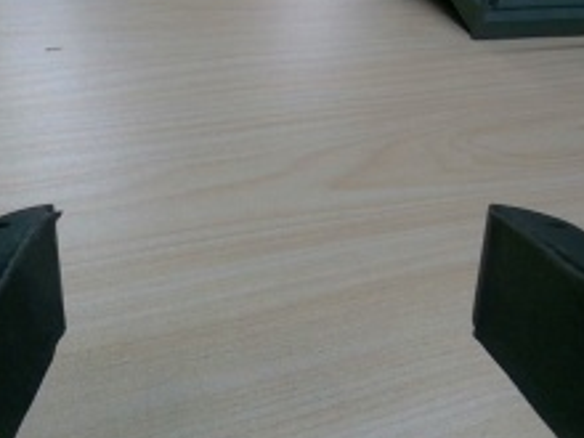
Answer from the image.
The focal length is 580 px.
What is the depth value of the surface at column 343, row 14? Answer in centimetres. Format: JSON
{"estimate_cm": 41.2}
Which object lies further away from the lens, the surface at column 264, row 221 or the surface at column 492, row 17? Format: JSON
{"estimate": "surface at column 492, row 17"}
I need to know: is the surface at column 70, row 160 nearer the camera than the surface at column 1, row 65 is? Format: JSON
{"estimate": true}
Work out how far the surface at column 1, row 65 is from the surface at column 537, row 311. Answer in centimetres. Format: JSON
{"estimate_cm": 29.2}
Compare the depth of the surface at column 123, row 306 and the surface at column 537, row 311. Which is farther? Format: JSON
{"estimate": "surface at column 123, row 306"}
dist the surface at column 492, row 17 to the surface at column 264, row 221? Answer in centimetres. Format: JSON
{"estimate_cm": 26.6}
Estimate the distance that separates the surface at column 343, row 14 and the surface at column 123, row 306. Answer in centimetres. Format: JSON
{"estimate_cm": 30.2}
